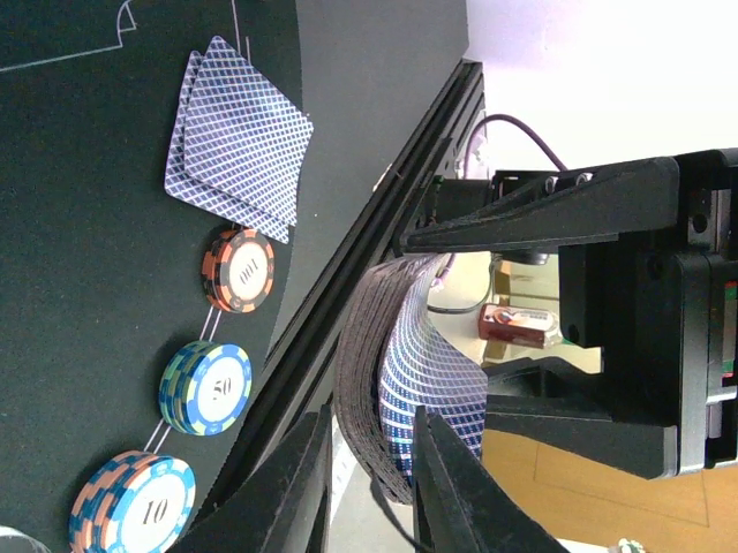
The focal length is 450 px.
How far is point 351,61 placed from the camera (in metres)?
0.310

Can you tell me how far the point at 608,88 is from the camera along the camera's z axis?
0.618 metres

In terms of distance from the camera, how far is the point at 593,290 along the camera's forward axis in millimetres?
177

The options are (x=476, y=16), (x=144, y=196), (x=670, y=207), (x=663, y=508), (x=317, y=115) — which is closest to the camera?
(x=670, y=207)

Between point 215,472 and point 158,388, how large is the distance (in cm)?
6.4

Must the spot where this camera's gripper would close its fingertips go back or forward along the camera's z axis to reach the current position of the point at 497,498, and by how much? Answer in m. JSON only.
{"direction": "back", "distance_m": 0.035}

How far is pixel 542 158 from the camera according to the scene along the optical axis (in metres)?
0.734

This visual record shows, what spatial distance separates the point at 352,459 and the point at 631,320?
0.273 metres

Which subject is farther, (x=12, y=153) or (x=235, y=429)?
(x=235, y=429)

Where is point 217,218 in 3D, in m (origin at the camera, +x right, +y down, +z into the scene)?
(-0.070, -0.028, 0.207)

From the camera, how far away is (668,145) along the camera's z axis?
647 millimetres

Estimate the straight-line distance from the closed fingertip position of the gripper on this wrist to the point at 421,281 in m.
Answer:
0.039

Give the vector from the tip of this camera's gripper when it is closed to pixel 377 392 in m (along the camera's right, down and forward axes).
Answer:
(0.001, -0.008, 0.007)

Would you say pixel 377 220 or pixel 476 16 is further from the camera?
pixel 476 16

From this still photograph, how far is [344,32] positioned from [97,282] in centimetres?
22.9

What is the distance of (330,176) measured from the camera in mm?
302

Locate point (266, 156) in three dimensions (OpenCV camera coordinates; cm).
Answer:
(-5.3, -6.3, 23.0)

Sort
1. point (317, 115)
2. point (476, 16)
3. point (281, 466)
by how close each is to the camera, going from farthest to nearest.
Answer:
point (476, 16)
point (317, 115)
point (281, 466)

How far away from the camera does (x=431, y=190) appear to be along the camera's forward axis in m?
0.461

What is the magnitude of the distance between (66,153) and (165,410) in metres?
0.103

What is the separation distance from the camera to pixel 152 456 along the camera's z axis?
17.3 cm

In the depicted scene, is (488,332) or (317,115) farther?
(488,332)

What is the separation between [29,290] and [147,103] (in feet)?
0.259

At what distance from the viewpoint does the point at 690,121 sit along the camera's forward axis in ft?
2.009

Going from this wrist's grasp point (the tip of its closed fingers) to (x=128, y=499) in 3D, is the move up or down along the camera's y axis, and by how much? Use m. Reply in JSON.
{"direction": "down", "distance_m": 0.045}

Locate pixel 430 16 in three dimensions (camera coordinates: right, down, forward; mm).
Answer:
(60, -261, 446)

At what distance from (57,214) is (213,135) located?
0.247ft
